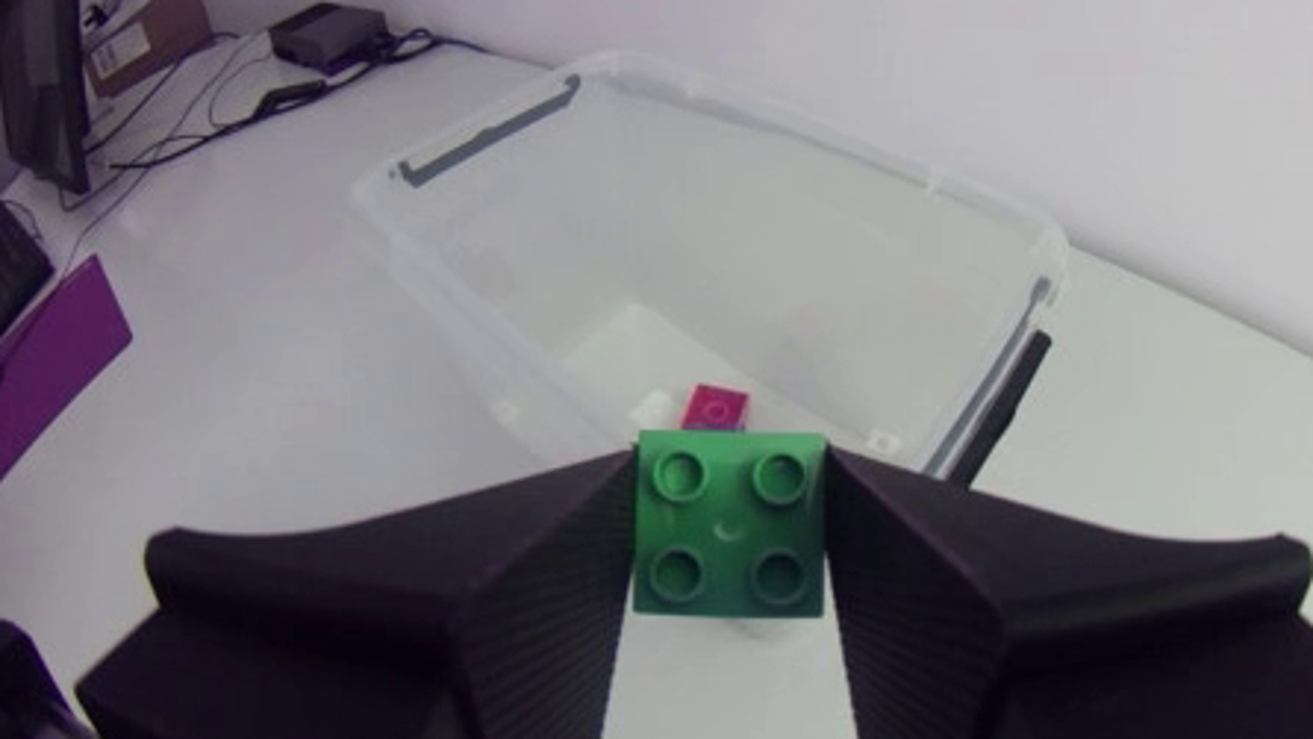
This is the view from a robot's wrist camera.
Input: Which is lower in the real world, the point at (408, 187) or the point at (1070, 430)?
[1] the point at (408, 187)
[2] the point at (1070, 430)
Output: [2]
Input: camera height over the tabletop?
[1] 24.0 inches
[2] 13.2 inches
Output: [2]
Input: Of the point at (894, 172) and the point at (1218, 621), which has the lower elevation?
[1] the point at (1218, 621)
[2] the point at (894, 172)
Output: [2]
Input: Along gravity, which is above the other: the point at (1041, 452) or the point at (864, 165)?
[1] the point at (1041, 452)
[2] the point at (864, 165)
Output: [2]
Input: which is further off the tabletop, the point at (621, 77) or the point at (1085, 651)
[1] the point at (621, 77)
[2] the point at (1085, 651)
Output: [2]
